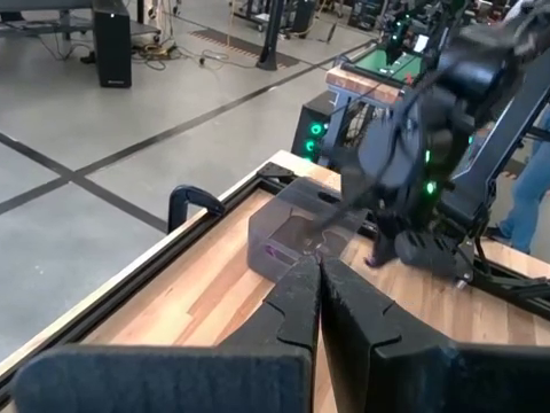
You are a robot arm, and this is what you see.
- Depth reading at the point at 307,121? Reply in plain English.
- The point at 307,121 appears at a camera distance of 2.18 meters.
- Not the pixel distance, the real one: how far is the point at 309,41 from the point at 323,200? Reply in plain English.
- As the crow flies, the point at 309,41 to the point at 323,200 is 5.54 meters.
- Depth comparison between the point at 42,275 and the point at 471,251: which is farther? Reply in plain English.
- Of the pair the point at 42,275 and the point at 471,251, the one farther out is the point at 42,275.
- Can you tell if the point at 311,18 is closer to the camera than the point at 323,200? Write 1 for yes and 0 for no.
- 0
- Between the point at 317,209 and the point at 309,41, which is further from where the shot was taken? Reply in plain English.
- Of the point at 309,41 and the point at 317,209, the camera is farther from the point at 309,41.
